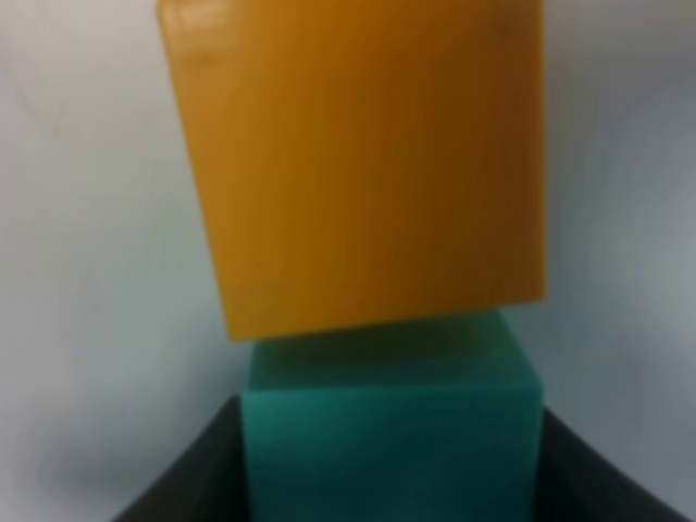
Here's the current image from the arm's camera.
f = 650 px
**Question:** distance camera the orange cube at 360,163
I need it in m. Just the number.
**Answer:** 0.075

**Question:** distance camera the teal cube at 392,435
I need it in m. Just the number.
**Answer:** 0.093

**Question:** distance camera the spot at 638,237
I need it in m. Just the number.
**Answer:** 0.125

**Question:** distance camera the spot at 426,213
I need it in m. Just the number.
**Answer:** 0.077

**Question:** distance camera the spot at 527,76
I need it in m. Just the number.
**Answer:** 0.073

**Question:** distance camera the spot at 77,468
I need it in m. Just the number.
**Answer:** 0.092

